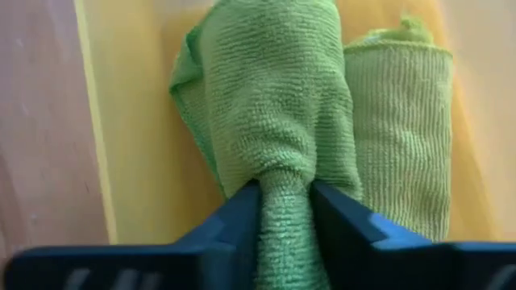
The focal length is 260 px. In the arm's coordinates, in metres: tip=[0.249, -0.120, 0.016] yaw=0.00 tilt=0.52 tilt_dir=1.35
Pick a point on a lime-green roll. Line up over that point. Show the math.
Lime-green roll: at (284, 181)
Going straight down, the gripper lands at: (285, 190)
Gap right in the image ≈ -0.005 m
Gap up in the image ≈ 0.003 m
Image right, in the arm's axes = (cos(yaw), sin(yaw)) = (cos(0.00), sin(0.00)) = (1.000, 0.000)
Image up, in the arm's axes = (-sin(yaw), cos(yaw)) = (0.000, 1.000)
Move = gap right × image right + gap up × image up = -0.005 × (1.000, 0.000) + 0.003 × (0.000, 1.000) = (-0.005, 0.003) m
Target = tip + move = (0.249, -0.120) + (-0.005, 0.003) = (0.244, -0.117) m
Length of the move = √((-0.005)² + 0.003²) = 0.006 m
Lined up already (within 0.02 m)? 0.006 < 0.02, so yes
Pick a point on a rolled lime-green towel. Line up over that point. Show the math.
Rolled lime-green towel: at (274, 105)
Going straight down, the gripper lands at: (285, 190)
Gap right in the image ≈ -0.007 m
Gap up in the image ≈ 0.031 m
Image right, in the arm's axes = (cos(yaw), sin(yaw)) = (cos(0.00), sin(0.00)) = (1.000, 0.000)
Image up, in the arm's axes = (-sin(yaw), cos(yaw)) = (0.000, 1.000)
Move = gap right × image right + gap up × image up = -0.007 × (1.000, 0.000) + 0.031 × (0.000, 1.000) = (-0.007, 0.031) m
Target = tip + move = (0.249, -0.120) + (-0.007, 0.031) = (0.242, -0.089) m
Length of the move = √((-0.007)² + 0.031²) = 0.032 m
Lined up already (within 0.02 m)? 0.032 ≥ 0.02, so no
